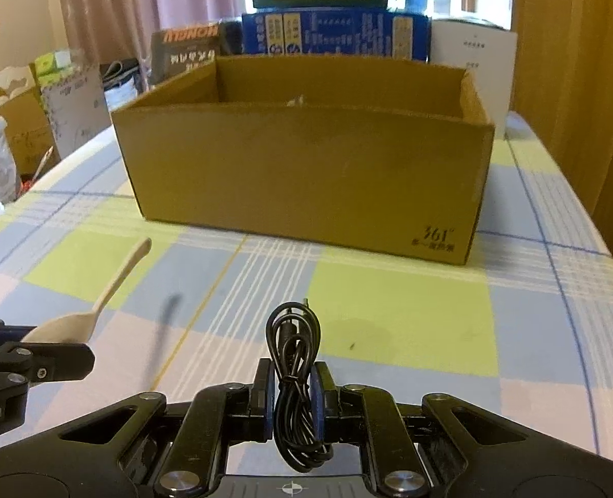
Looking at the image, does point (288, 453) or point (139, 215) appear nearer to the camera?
point (288, 453)

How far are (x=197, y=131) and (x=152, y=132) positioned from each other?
0.050 meters

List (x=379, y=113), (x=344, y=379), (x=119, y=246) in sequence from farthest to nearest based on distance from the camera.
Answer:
(x=119, y=246), (x=379, y=113), (x=344, y=379)

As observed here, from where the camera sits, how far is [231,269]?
32.6 cm

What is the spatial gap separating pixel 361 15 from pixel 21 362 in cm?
55.9

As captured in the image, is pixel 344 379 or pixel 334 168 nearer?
pixel 344 379

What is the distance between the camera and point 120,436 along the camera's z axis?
2.49 inches

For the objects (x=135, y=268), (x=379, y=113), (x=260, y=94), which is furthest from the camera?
(x=260, y=94)

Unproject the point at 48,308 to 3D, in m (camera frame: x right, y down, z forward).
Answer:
(-0.235, 0.050, 0.290)

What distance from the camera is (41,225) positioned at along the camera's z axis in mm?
410

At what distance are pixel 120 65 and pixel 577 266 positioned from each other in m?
1.765

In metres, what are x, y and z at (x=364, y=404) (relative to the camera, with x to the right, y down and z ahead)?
(0.014, 0.037, 0.085)

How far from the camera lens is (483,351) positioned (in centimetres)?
24.4

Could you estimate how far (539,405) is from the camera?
20.3 centimetres

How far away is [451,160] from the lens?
0.260 m

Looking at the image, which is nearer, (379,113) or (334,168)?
(379,113)

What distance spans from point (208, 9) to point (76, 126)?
756 mm

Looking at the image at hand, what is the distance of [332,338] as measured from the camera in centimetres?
26.1

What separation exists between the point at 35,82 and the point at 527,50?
1742mm

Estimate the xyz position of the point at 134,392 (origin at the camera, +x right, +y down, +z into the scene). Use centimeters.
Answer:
(-11.5, 9.4, 22.5)

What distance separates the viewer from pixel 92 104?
1259 millimetres

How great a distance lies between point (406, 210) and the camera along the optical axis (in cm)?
30.0

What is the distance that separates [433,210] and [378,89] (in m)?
0.224
